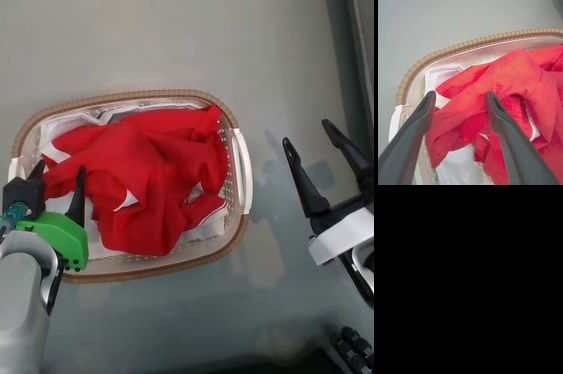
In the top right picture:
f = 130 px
### What's the camera's distance to the point at column 494, row 150, in inches? Leave out the unit.
6.7

### What's the camera's distance to the white sheet seen at column 457, row 164, in inches? Leave out the unit.
8.0

### What's the camera's distance to the point at column 477, row 26, in inches? Leave out the unit.
14.2

### What's the camera's distance to the point at column 417, row 126, in inches? Leave out the unit.
2.8

### What's the camera's distance to the point at column 462, row 156, in inches? Leave out the unit.
8.3

### What's the camera's distance to the point at column 396, row 118, in inches? Leave out the unit.
5.1

### The point at column 494, row 150 from the white sheet seen at column 457, row 164, distance, in inches? Leave out the unit.
2.8

